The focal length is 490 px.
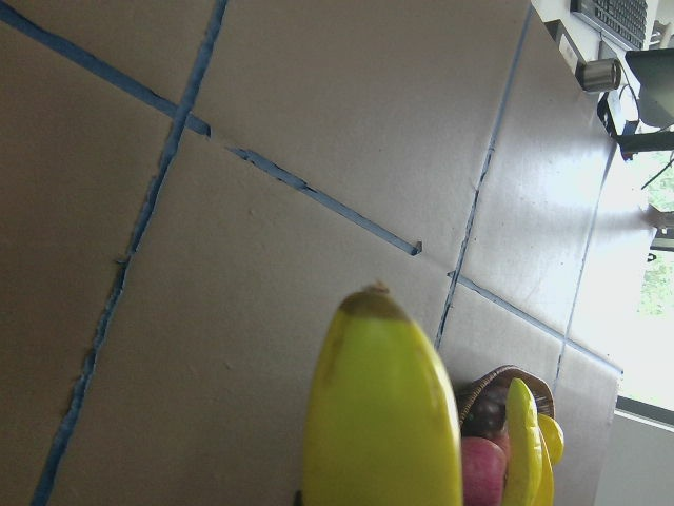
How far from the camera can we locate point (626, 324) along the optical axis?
3.773ft

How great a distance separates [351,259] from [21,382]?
28.9 cm

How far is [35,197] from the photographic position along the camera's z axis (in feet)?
0.96

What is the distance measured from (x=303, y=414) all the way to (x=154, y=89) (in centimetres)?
30.9

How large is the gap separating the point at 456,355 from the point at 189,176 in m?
0.43

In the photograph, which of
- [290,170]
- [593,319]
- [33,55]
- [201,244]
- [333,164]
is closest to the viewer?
[33,55]

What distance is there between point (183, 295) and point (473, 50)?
0.46 metres

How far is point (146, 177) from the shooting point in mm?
339

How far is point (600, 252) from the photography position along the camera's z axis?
98.1 centimetres

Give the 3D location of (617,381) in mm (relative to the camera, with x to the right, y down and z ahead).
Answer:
(659, 295, 1150)

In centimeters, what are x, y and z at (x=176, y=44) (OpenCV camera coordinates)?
(-11.3, -14.8, 34.3)

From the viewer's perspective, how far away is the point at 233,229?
0.39 m

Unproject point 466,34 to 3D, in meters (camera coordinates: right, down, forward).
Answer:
(0.152, -0.263, 0.581)

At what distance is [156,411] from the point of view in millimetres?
362

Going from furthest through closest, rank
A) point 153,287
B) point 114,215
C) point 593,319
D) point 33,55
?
point 593,319
point 153,287
point 114,215
point 33,55

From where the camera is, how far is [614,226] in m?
1.02

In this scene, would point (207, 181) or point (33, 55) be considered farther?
point (207, 181)

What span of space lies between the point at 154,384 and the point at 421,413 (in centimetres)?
22.9

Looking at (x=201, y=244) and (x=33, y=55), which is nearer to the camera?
(x=33, y=55)

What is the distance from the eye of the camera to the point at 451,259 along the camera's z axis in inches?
24.02

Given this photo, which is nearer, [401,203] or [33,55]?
[33,55]

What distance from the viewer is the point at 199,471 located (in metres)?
0.39

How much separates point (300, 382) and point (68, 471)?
198 mm
